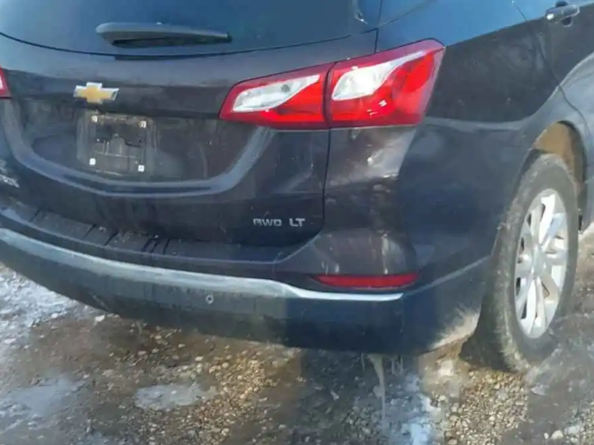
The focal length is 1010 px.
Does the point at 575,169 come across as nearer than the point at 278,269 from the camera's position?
No

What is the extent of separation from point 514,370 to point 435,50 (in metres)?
1.24

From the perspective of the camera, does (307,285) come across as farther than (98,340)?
No

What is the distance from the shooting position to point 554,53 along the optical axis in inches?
131

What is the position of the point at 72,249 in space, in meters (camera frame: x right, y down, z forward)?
(-0.71, 0.08, 3.23)

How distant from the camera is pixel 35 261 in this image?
3.36 metres

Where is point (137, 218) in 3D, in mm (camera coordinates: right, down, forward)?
(-472, -14, 3032)

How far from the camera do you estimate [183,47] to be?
2839 millimetres

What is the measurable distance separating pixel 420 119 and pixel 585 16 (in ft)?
3.79

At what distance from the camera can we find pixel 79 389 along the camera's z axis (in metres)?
3.66

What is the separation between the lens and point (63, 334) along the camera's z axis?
159 inches

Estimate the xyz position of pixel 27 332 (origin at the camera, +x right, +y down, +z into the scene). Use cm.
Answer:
(-106, 43, 408)

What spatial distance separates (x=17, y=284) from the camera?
449 cm

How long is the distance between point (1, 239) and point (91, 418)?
26.7 inches

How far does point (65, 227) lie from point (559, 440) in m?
1.68

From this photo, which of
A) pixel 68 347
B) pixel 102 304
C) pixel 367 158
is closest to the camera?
pixel 367 158

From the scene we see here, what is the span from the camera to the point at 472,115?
2.90m

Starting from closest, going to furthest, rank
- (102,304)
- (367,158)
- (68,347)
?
(367,158) < (102,304) < (68,347)

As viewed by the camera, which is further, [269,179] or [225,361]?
[225,361]

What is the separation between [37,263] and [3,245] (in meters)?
0.21

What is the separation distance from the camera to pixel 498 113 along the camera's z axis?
3.01 meters

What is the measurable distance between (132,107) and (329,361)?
128 cm

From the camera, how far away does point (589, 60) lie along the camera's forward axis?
3582mm
